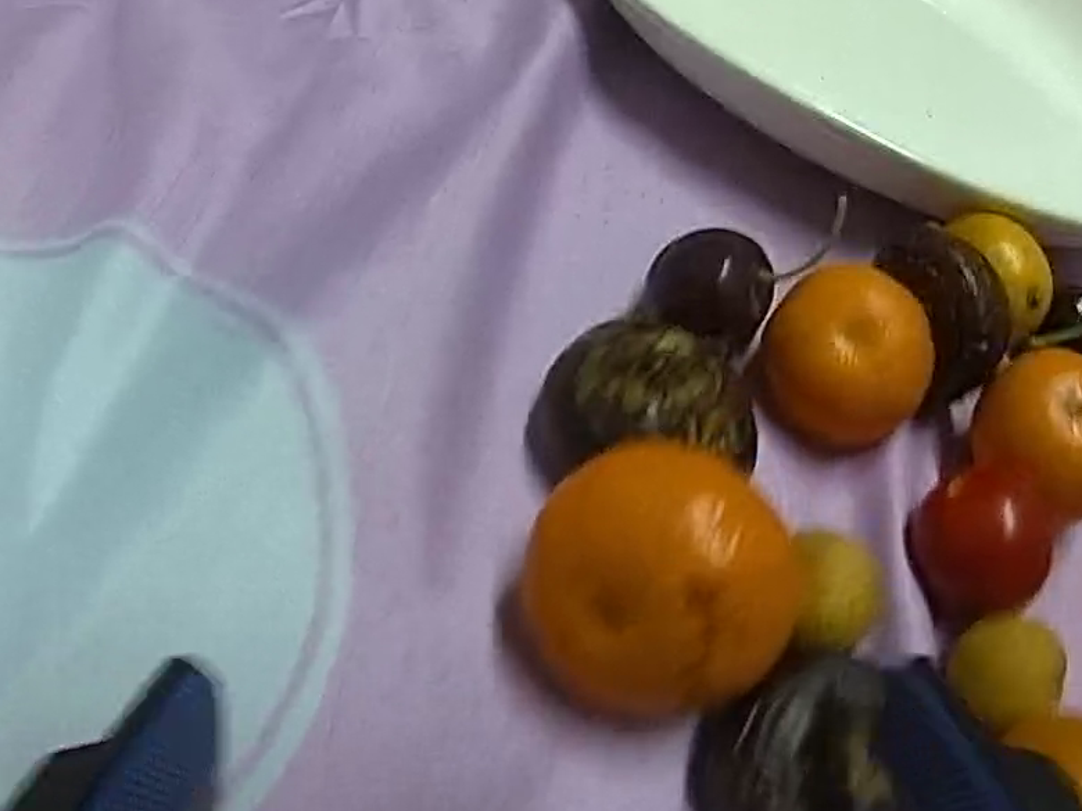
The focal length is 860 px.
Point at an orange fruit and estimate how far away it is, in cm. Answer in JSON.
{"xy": [658, 598], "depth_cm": 12.0}
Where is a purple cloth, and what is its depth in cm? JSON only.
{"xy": [287, 103], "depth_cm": 22.1}
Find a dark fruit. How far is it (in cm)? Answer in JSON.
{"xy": [796, 799], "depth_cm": 11.9}
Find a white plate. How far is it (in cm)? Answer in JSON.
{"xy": [905, 47], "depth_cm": 28.4}
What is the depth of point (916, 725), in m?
0.10
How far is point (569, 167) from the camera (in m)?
0.22
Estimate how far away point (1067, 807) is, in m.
0.07
